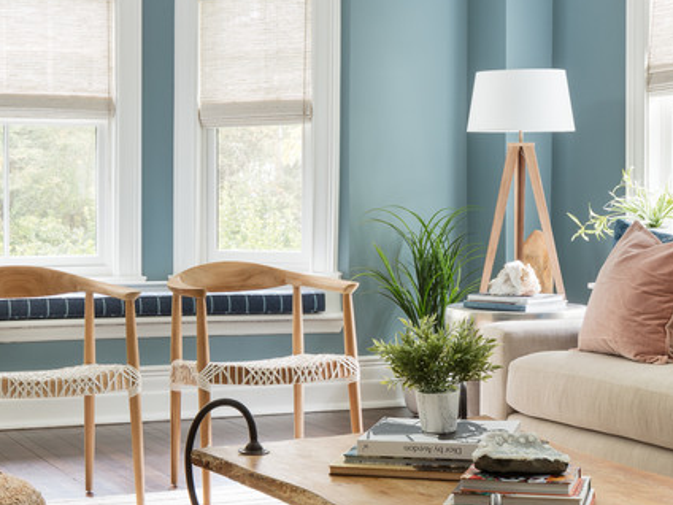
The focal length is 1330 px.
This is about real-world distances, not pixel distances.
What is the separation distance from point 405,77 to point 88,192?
1.55 m

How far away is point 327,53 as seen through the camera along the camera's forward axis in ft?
19.6

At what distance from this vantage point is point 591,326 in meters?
4.46

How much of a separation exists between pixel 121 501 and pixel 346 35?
255cm

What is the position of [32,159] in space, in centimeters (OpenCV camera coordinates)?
(-139, -42, 596)

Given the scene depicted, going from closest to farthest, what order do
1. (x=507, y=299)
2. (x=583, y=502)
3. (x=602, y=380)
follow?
(x=583, y=502) < (x=602, y=380) < (x=507, y=299)

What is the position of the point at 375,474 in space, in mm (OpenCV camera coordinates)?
(84, 492, 3005)

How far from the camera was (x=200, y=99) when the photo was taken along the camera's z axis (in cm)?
612

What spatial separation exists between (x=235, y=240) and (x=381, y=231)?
0.68 m

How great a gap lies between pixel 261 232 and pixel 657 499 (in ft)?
11.5

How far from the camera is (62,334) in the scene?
556 centimetres

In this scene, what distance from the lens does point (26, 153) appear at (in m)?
5.95

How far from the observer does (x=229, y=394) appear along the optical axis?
571 cm

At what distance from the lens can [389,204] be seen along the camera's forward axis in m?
6.07

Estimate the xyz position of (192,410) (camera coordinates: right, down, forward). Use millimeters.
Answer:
(-628, 691, 5800)

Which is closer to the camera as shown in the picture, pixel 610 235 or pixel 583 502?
pixel 583 502

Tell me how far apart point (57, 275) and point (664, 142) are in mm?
2556

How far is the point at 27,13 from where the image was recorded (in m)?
5.84

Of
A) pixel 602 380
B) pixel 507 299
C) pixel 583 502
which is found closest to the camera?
pixel 583 502

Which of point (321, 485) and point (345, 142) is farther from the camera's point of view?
point (345, 142)

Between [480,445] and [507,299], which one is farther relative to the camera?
[507,299]

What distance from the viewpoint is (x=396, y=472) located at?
2996 millimetres

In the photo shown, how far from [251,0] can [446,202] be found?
1.29 metres
